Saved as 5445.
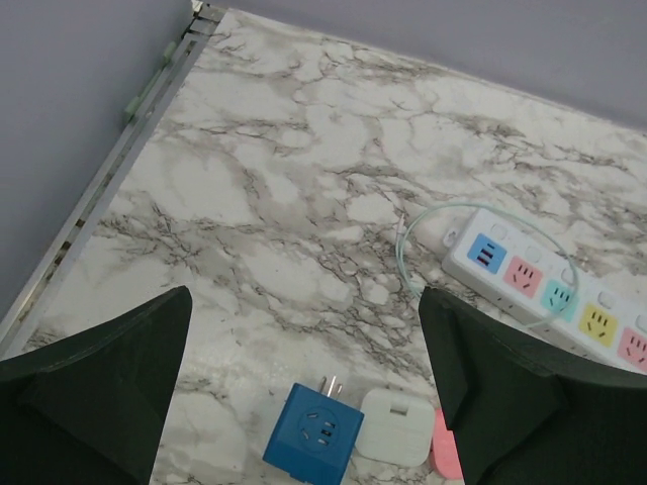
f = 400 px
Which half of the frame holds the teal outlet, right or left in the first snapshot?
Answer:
right
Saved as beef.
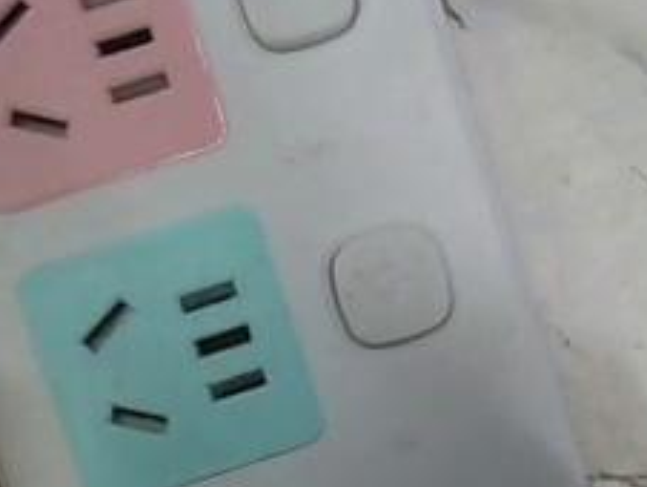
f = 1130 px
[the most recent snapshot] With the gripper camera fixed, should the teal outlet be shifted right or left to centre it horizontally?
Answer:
right
